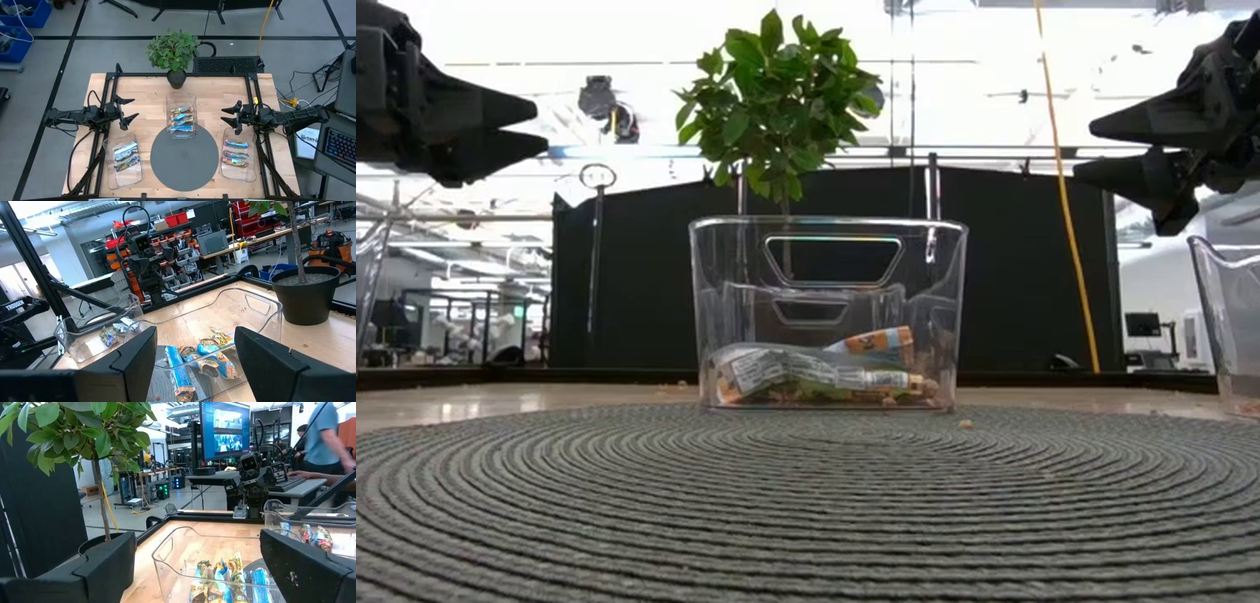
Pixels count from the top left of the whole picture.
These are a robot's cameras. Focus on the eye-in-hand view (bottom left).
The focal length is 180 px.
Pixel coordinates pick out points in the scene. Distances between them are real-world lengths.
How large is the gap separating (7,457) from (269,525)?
80.09 inches

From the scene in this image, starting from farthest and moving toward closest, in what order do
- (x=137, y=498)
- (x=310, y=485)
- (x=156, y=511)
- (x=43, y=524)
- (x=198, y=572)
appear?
(x=137, y=498) → (x=156, y=511) → (x=43, y=524) → (x=310, y=485) → (x=198, y=572)

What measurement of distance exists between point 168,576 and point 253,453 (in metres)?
0.442

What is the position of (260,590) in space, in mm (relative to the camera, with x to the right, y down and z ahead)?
(151, 159, 327)

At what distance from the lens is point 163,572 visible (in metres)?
0.330

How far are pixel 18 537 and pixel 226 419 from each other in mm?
2007

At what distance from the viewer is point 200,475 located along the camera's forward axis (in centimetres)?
135.5

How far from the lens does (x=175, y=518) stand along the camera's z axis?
2.757ft

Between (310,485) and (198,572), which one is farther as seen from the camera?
(310,485)

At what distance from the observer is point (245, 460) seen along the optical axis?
57.0cm

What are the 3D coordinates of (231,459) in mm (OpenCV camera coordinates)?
(454, -364, 1536)

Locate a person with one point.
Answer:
[330, 434]

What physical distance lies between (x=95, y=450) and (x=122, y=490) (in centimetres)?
494.1

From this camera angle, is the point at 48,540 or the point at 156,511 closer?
the point at 48,540

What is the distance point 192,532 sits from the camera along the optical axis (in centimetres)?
68.6

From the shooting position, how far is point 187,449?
18.834 feet

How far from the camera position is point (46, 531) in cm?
185.8

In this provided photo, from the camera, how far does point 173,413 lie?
5605 mm
